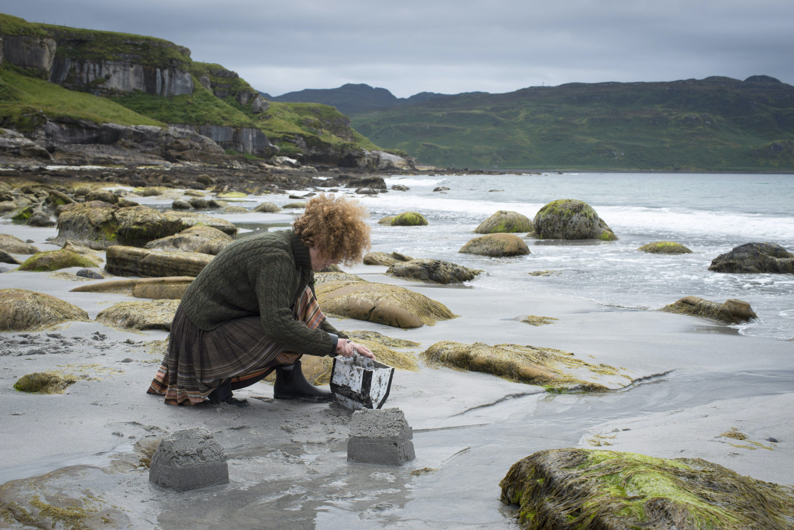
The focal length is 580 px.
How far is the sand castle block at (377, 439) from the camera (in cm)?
296.5
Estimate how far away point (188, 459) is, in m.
2.58
